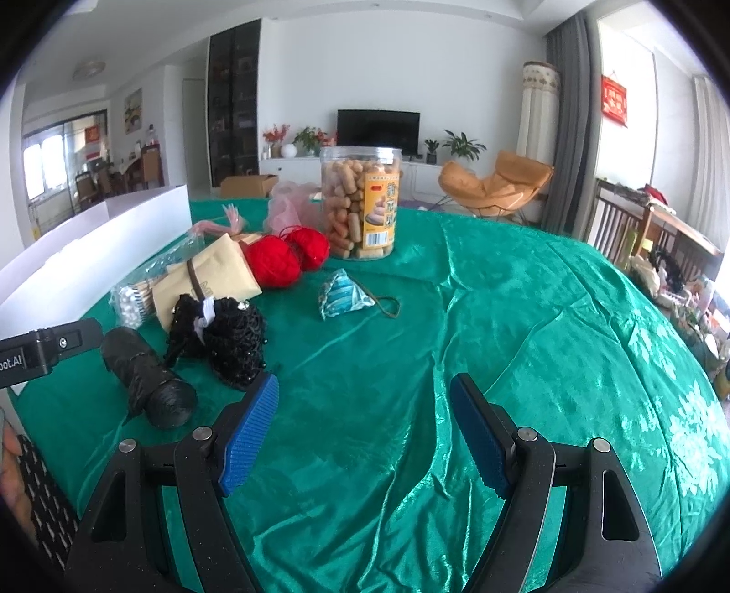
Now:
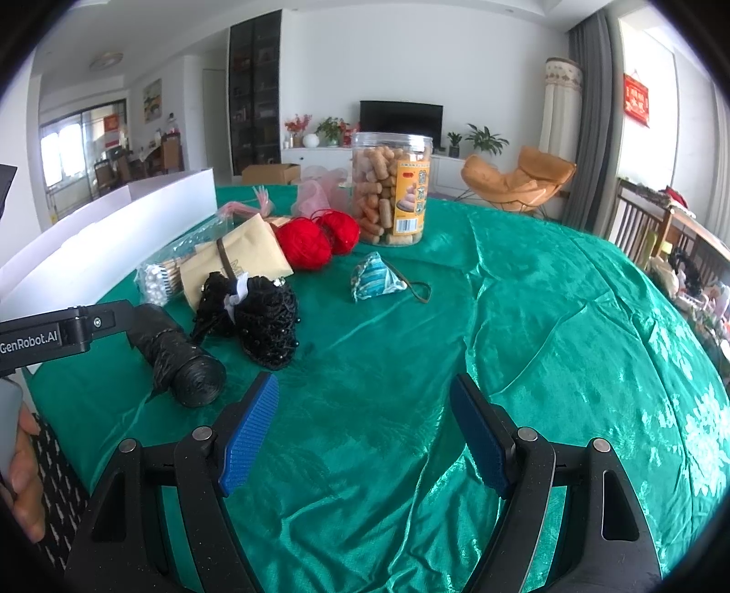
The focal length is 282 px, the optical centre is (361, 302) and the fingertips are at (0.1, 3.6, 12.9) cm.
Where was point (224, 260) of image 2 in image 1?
[194, 282]
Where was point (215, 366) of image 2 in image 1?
[185, 389]
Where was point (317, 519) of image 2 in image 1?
[287, 536]
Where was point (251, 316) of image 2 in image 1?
[218, 338]
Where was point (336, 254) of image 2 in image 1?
[306, 270]
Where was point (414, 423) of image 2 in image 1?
[380, 441]
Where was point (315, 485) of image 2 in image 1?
[284, 503]
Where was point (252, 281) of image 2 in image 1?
[221, 303]
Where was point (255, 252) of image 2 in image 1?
[224, 272]
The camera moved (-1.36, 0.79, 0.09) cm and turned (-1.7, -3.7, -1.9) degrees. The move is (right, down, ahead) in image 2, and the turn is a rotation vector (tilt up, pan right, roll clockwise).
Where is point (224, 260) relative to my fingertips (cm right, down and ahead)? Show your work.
Match in image 1: (194, 282)
Lens distortion: too large to triangulate
Depth ≈ 24.7 cm
Right of the camera ≈ -13.2 cm
Down from the camera ≈ -4.0 cm
From the fingertips = (right, down, depth) − fingertips = (-13.2, -4.0, 24.7) − (0.1, 3.6, 12.9) = (-13.3, -7.6, 11.8) cm
Between the fingers? no
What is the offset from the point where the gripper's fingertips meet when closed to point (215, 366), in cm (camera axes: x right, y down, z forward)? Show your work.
Match in image 1: (185, 389)
Lens distortion: too large to triangulate
Depth ≈ 16.5 cm
Right of the camera ≈ -9.6 cm
Down from the camera ≈ 4.2 cm
From the fingertips = (right, down, depth) − fingertips = (-9.6, 4.2, 16.5) − (0.1, 3.6, 12.9) = (-9.7, 0.6, 3.6) cm
Between the fingers? no
